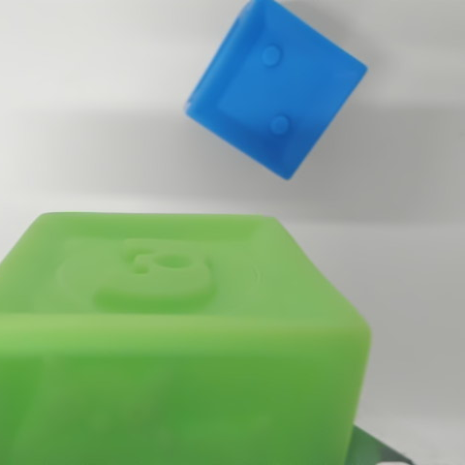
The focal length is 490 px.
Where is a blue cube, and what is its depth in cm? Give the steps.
Pixel: (277, 81)
Endpoints: (219, 50), (328, 123)
Size in the image = √((328 − 219)² + (123 − 50)²) = 131 px
Real size ≈ 5.5 cm
Depth = focal length × real size ÷ size in the image = 490 × 5.5 ÷ 131 = 20.6 cm
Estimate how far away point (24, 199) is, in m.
0.27
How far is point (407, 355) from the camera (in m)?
0.29
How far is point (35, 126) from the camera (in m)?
0.26
